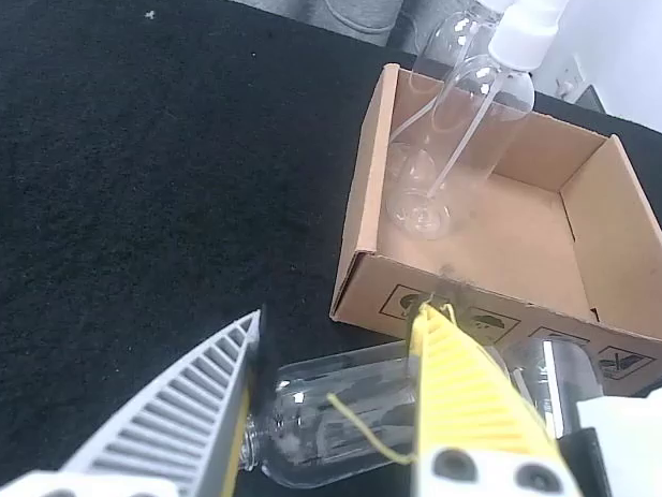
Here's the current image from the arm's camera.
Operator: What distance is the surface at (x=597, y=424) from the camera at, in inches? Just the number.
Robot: 4.1
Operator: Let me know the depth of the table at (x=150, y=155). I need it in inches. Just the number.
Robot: 10.5
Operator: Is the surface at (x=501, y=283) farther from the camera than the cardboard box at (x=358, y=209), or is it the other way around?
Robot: surface at (x=501, y=283)
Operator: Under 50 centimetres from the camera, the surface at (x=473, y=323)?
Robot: Yep.
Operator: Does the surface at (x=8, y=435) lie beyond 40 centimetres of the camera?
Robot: Nope.
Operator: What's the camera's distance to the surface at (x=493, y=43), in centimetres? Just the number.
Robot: 22.6
